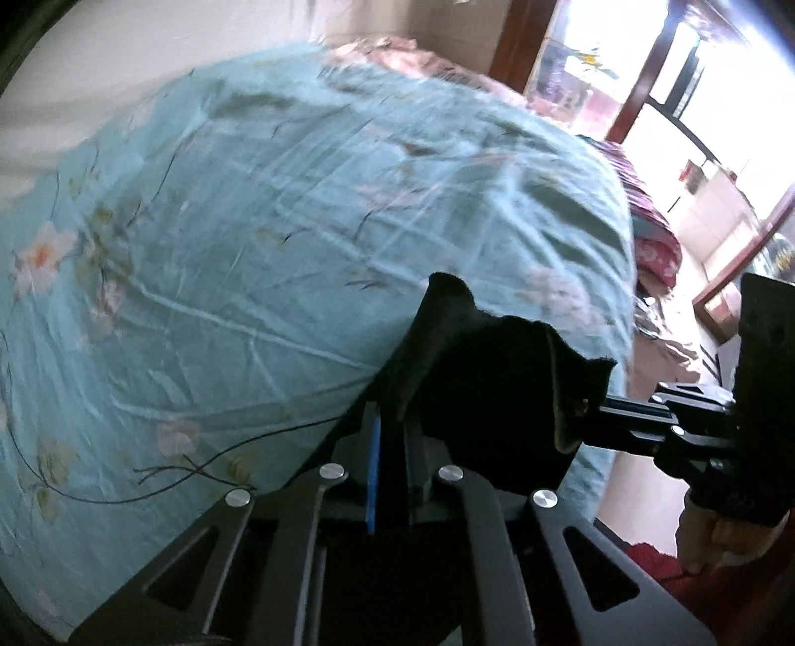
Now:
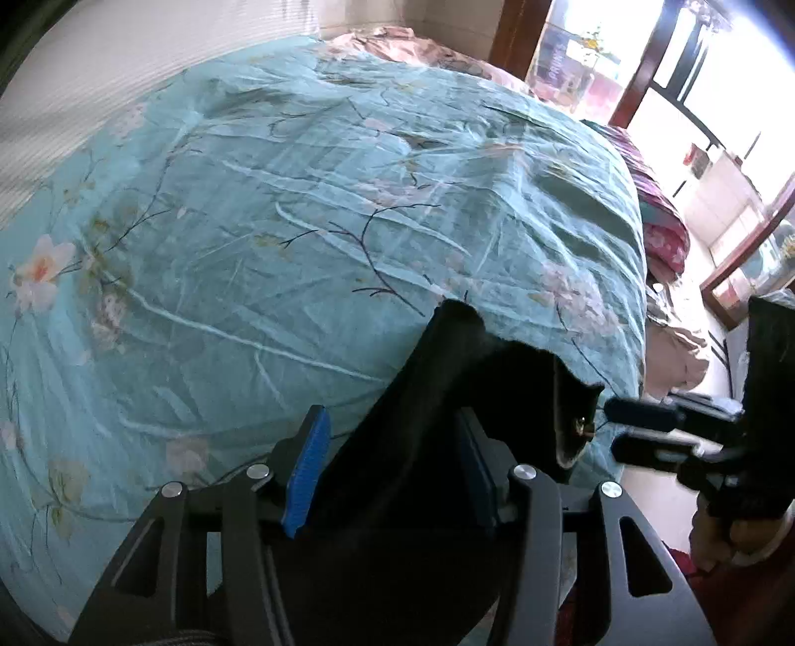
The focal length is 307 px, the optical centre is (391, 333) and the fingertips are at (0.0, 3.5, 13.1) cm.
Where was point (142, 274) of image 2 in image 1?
[143, 263]
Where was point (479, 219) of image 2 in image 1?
[470, 222]
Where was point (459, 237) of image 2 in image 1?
[451, 238]
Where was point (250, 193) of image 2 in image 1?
[251, 190]
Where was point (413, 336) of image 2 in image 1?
[403, 325]
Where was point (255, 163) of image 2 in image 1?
[258, 163]
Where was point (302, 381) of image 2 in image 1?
[295, 367]
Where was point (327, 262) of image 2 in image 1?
[323, 256]
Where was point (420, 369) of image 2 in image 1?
[408, 345]
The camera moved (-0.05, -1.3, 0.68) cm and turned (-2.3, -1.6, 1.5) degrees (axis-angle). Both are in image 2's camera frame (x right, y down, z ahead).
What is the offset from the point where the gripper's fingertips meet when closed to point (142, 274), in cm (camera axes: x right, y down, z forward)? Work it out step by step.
In image 1: (143, 263)
Lens distortion: too large to triangulate
Estimated depth ≈ 18.6 cm
Right of the camera ≈ -20.3 cm
Down from the camera ≈ -4.8 cm
Offset = (right, down, depth) − fingertips = (-20.3, -4.8, 18.6) − (0.0, 3.5, 13.1) = (-20.3, -8.3, 5.5) cm
Is that point where the fingertips would close? no
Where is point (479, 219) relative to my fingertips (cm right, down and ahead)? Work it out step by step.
In image 1: (470, 222)
Lens distortion: small
Without the rotation = (470, 222) rotated by (2.3, 1.6, -1.5) degrees = (477, 205)
Disparity in y = 205 − 219 = -14 px
Pixels from centre = 205 − 333 = -128 px
Depth = (focal length × move down − pixels from centre × move ahead) ÷ disparity = (307 × (-1.3) − (-128) × 0.68) ÷ (-14) = (-399.1 − (-87.04)) ÷ (-14) = -312.06 ÷ (-14) = 22.3 cm
Right of the camera ≈ 7.0 cm
Down from the camera ≈ -8.9 cm
Offset = (right, down, depth) − fingertips = (7.0, -8.9, 22.3) − (0.0, 3.5, 13.1) = (7.0, -12.4, 9.2) cm
Is that point where the fingertips would close? no
